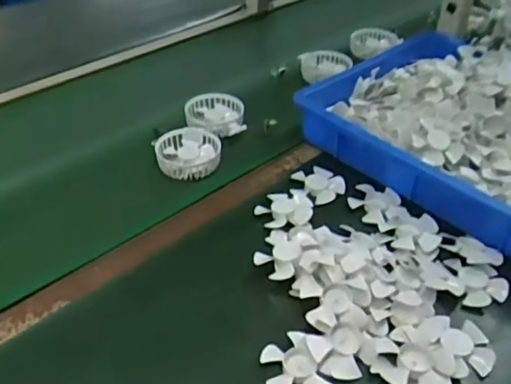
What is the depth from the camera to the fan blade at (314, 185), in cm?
72.8
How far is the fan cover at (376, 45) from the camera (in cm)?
111.7
